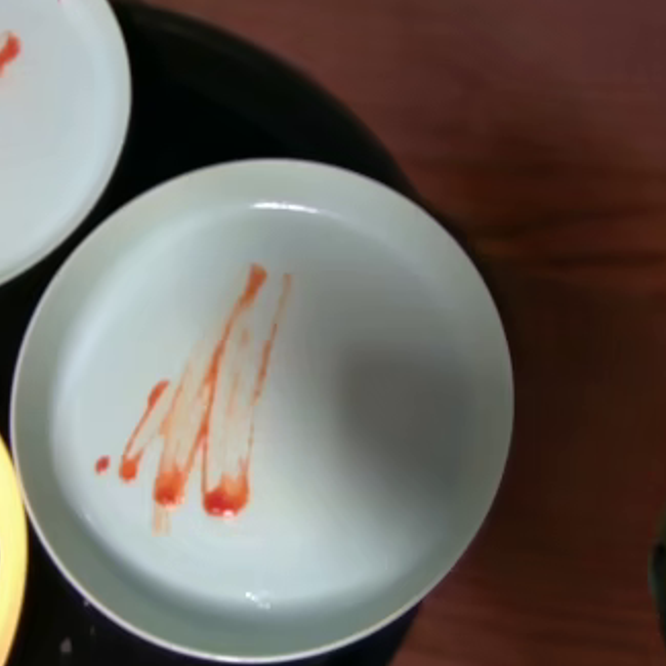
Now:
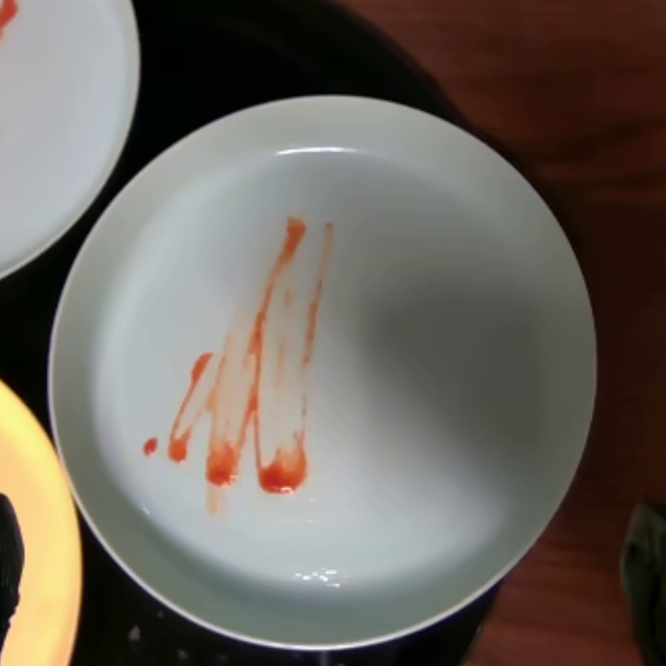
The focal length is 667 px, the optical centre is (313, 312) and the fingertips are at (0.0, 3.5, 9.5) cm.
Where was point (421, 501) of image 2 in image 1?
[348, 532]
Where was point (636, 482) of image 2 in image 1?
[542, 529]
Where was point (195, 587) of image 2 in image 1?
[134, 599]
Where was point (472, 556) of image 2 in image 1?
[389, 585]
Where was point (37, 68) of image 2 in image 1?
[32, 106]
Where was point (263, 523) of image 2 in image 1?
[203, 543]
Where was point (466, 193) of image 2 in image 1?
[411, 259]
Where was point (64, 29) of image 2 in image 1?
[61, 74]
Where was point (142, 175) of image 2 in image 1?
[122, 211]
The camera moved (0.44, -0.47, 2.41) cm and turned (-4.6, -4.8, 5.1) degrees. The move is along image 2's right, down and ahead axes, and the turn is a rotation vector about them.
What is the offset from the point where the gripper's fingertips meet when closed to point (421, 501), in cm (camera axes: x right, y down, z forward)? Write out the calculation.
Same point in image 1: (348, 532)
Lens distortion: small
With the camera's turn undone = (348, 532) rotated by (4.6, 4.8, -5.1) degrees = (420, 469)
Parallax in y = 469 - 501 = -32 px
Pixels from centre = 469 - 312 = 157 px
Depth = (focal length * move down - pixels from centre * move ahead) / parallax = (667 * (-0.47) - 157 * 2.41) / (-32) = (-313.49 - 378.37) / (-32) = -691.86 / (-32) = 21.6 cm
Right of the camera = (x - centre x) * depth / focal length = (421 - 313) * 21.6 / 667 = 3.5 cm
Down from the camera = (y - centre y) * depth / focal length = (501 - 312) * 21.6 / 667 = 6.1 cm
From the fingertips = (right, down, depth) - fingertips = (3.5, 6.1, 21.6) - (0.0, 3.5, 9.5) = (3.5, 2.6, 12.1) cm
Between the fingers? no
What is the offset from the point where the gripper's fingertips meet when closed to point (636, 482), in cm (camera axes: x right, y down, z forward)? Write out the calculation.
Same point in image 1: (542, 529)
Lens distortion: small
With the camera's turn undone = (542, 529) rotated by (4.6, 4.8, -5.1) degrees = (617, 454)
Parallax in y = 454 - 482 = -28 px
Pixels from centre = 454 - 312 = 142 px
Depth = (focal length * move down - pixels from centre * move ahead) / parallax = (667 * (-0.47) - 142 * 2.41) / (-28) = (-313.49 - 342.22) / (-28) = -655.71 / (-28) = 23.4 cm
Right of the camera = (x - centre x) * depth / focal length = (636 - 313) * 23.4 / 667 = 11.3 cm
Down from the camera = (y - centre y) * depth / focal length = (482 - 312) * 23.4 / 667 = 6.0 cm
From the fingertips = (right, down, depth) - fingertips = (11.3, 6.0, 23.4) - (0.0, 3.5, 9.5) = (11.3, 2.5, 13.9) cm
Between the fingers? no
